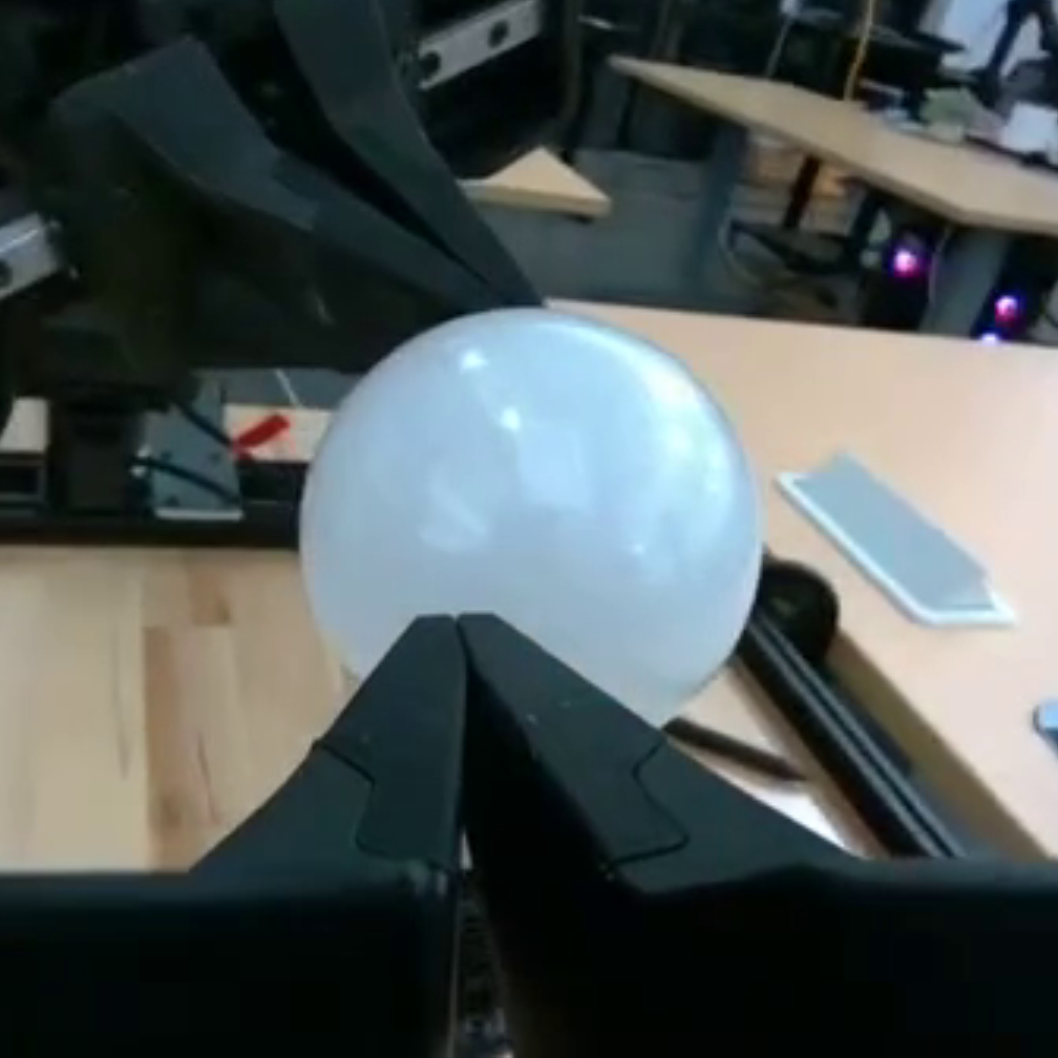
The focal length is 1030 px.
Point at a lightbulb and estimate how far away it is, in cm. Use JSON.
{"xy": [533, 492], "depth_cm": 12.9}
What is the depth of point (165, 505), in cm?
58.1
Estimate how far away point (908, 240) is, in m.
3.240
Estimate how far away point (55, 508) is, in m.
0.568
